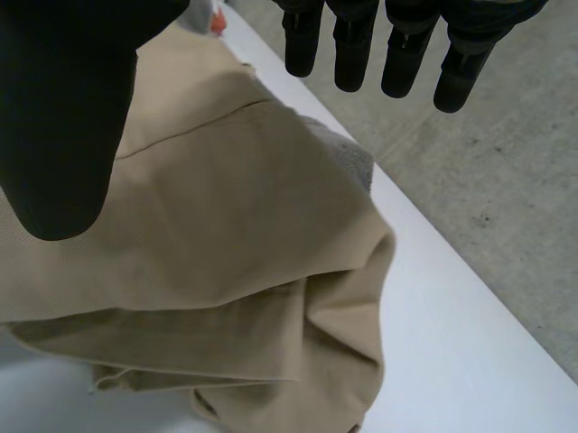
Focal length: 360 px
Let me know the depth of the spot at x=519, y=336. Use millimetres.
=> 549 millimetres.
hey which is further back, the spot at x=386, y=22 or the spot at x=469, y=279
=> The spot at x=386, y=22.
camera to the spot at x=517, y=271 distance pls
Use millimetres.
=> 604 millimetres.
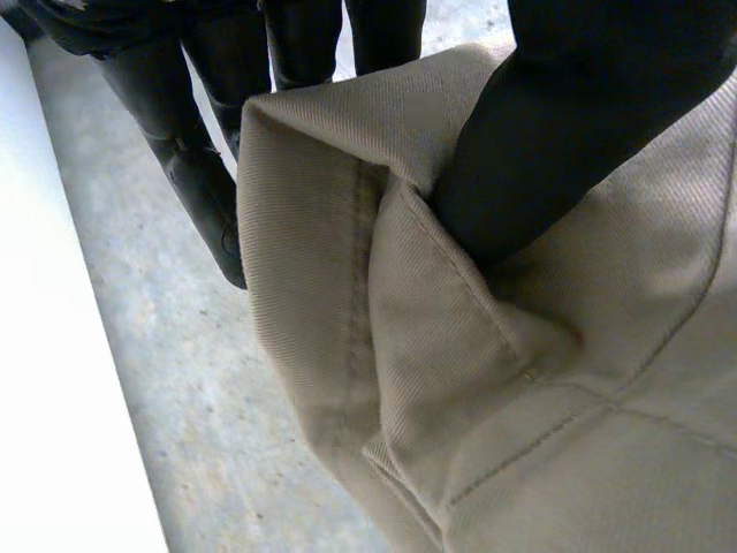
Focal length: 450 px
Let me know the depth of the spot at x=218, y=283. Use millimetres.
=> 693 millimetres.
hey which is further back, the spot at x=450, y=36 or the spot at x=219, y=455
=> The spot at x=450, y=36.
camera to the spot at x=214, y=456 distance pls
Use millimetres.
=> 579 millimetres.
